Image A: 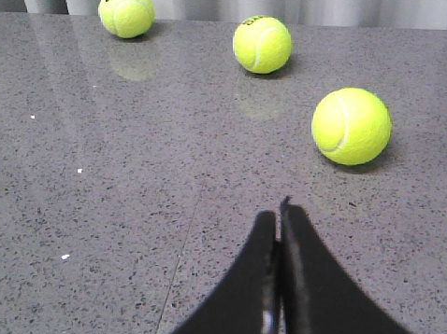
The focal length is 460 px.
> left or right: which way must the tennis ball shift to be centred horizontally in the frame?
Left
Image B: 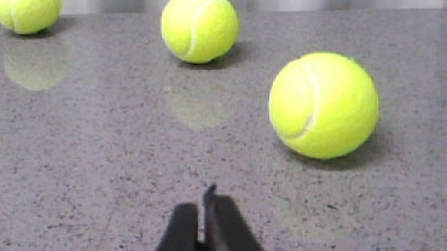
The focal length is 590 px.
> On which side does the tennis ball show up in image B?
Right
